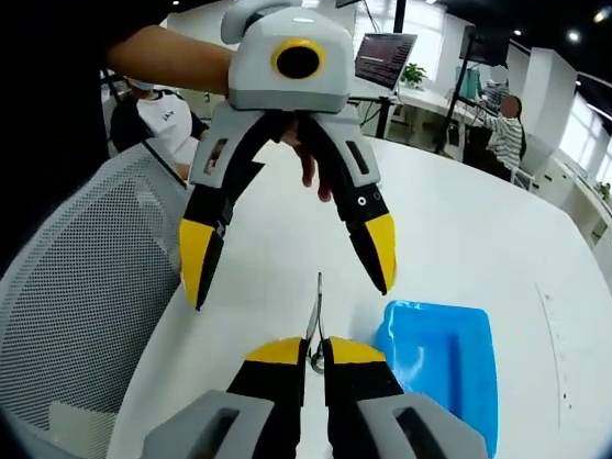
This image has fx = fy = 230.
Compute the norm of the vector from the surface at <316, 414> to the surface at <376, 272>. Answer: approximately 14.5cm
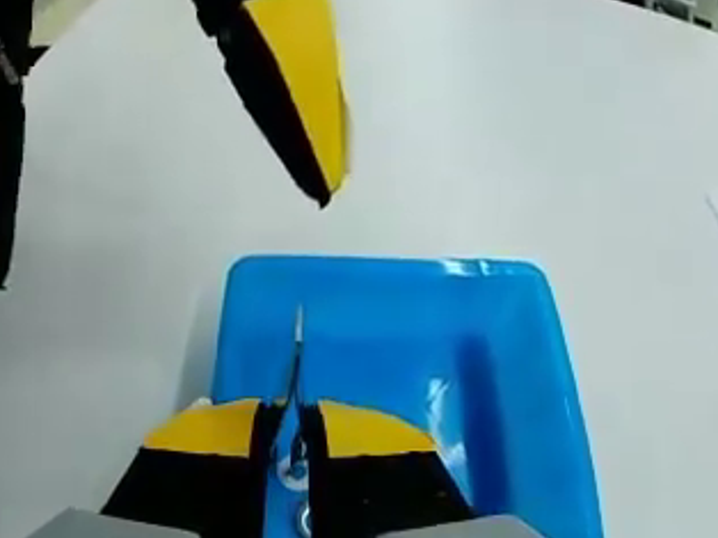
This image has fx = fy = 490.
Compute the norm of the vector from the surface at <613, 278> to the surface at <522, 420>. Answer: approximately 12.6cm
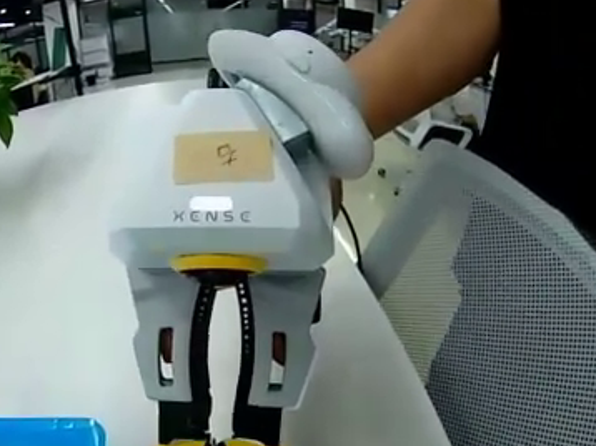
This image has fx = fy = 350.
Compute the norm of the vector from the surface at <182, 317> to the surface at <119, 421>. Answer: approximately 13.4cm
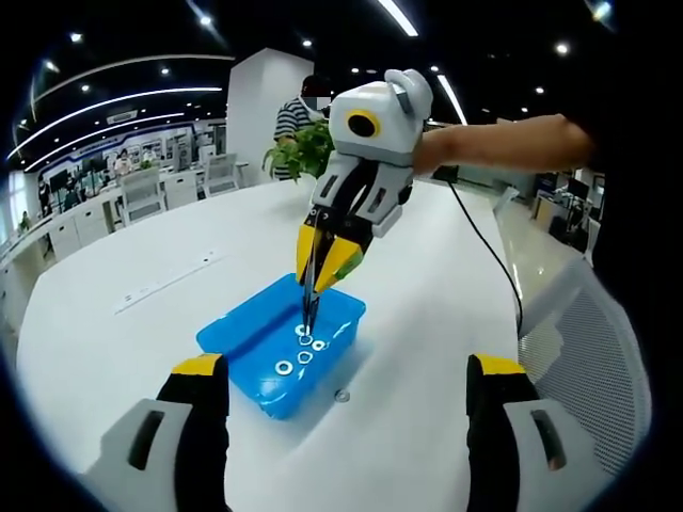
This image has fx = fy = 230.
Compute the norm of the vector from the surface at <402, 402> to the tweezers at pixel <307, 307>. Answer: approximately 14.6cm
